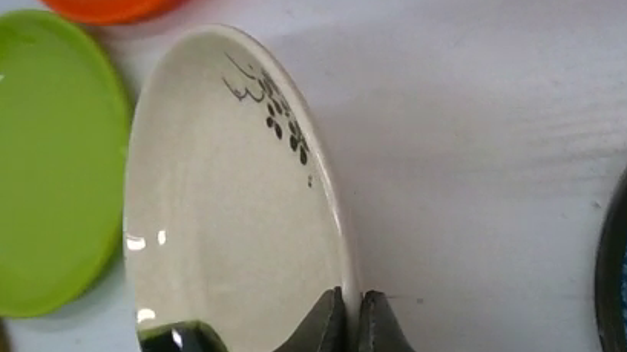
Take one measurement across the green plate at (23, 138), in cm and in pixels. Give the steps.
True size ≈ 15.1 cm
Edge pixels: (8, 316), (36, 11)
Size in pixels = √((36 - 8)² + (316 - 11)²) = 306 px
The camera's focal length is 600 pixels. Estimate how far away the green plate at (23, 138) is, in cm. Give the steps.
Distance = focal length × true size / size in pixels = 600 × 15.1 / 306 = 29.6 cm
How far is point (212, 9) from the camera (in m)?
0.265
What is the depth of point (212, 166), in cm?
20.7
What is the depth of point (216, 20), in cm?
26.4
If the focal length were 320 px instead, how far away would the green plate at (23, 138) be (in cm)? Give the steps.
Distance = focal length × true size / size in pixels = 320 × 15.1 / 306 = 15.8 cm
